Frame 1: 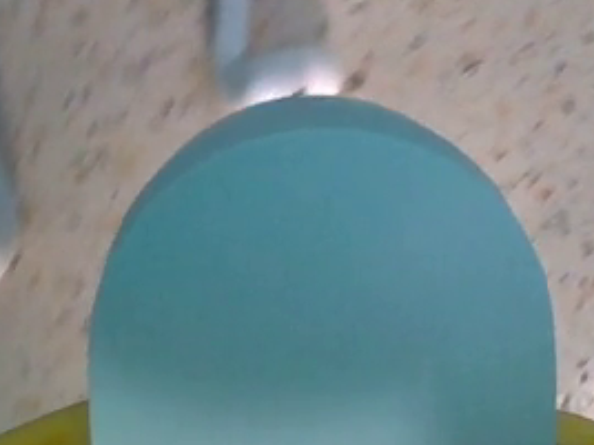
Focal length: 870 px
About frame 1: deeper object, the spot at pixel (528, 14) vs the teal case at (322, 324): The spot at pixel (528, 14).
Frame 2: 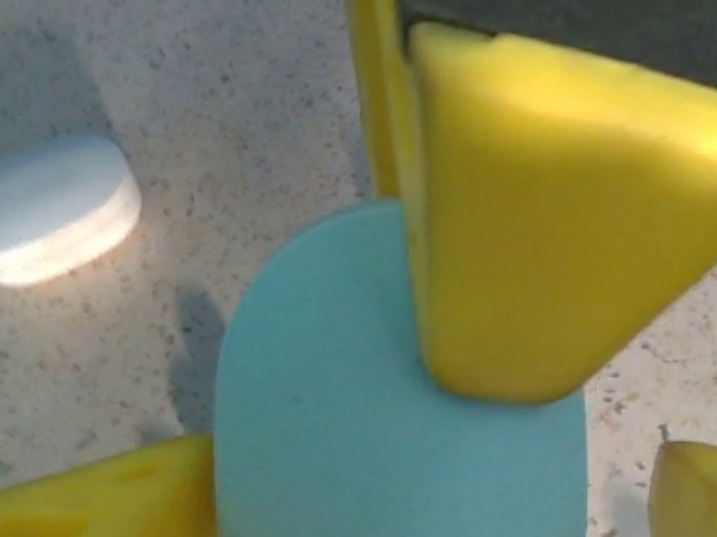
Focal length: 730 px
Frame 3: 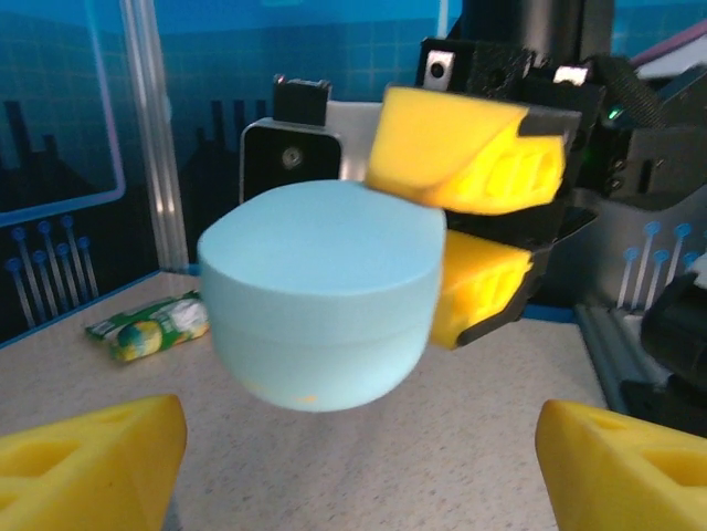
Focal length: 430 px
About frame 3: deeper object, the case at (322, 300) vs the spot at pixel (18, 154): The spot at pixel (18, 154).
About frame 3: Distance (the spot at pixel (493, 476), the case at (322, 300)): 350 millimetres.
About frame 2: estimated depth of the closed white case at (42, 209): 237 millimetres.
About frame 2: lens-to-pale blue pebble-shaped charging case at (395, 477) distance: 77 millimetres.
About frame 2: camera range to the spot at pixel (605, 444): 207 millimetres.
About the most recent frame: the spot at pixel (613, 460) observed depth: 70 millimetres.
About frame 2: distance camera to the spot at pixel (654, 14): 44 millimetres.
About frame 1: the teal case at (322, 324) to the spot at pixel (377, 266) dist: 7 millimetres.
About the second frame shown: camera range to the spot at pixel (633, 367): 218 millimetres.
